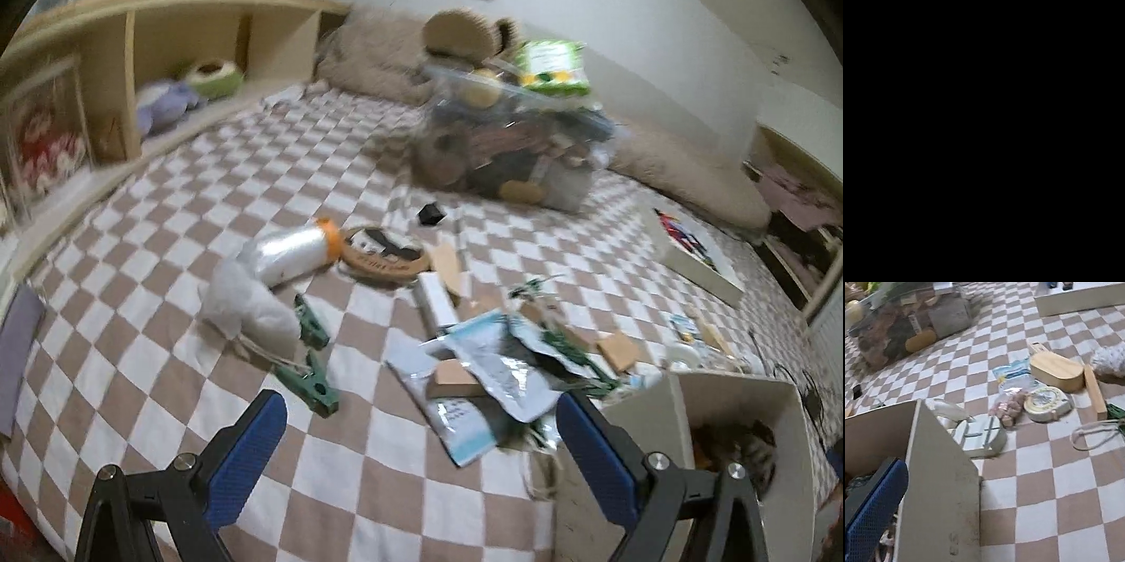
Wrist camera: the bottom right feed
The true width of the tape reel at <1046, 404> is 5.3 centimetres.
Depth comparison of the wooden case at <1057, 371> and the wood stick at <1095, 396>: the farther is the wooden case.
